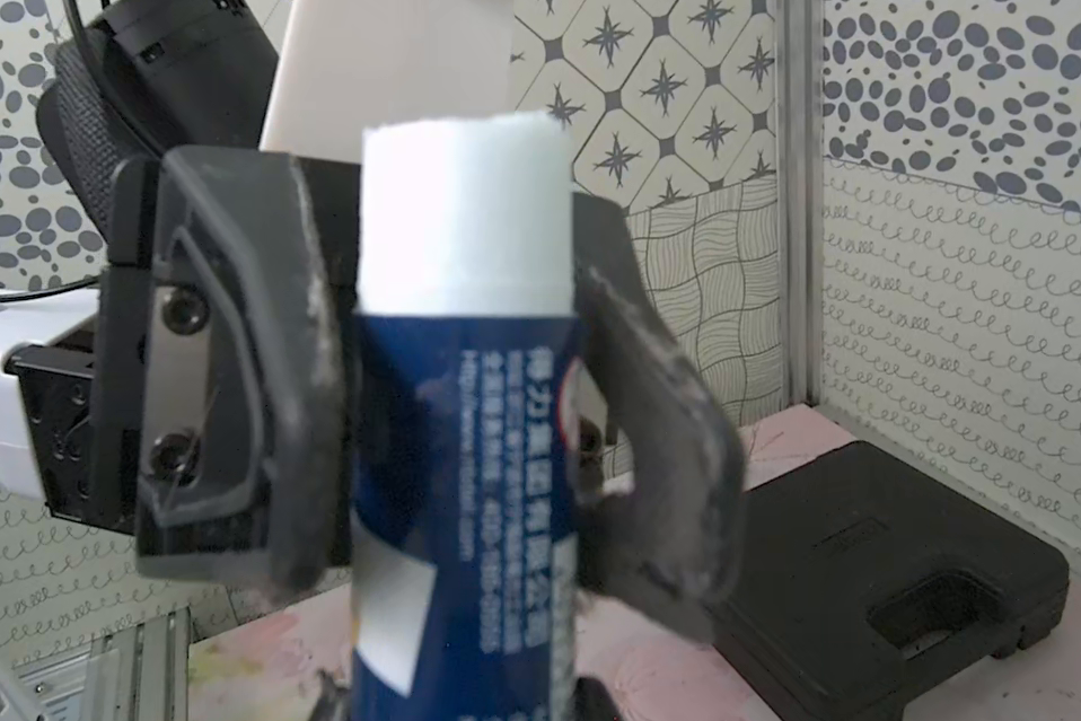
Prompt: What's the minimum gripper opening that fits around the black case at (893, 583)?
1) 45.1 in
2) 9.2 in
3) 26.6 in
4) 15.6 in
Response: 2) 9.2 in

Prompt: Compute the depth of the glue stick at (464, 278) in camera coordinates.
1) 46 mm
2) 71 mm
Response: 2) 71 mm

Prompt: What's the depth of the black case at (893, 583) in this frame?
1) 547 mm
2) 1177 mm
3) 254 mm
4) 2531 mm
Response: 1) 547 mm

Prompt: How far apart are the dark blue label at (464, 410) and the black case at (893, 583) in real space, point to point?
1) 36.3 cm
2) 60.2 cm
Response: 2) 60.2 cm

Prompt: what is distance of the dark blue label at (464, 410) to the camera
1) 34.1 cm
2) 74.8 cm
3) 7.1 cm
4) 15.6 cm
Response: 3) 7.1 cm

